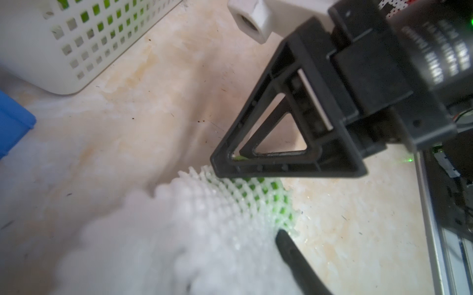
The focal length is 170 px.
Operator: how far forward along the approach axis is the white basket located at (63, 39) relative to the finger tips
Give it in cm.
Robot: 6.8 cm or so.
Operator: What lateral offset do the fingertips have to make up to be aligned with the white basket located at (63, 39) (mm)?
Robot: 119 mm to the left, more or less.
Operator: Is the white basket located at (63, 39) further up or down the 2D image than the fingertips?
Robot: In the 2D image, the white basket located at (63, 39) appears further up.
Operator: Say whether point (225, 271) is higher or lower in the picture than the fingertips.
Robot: Point (225, 271) is lower in the picture.
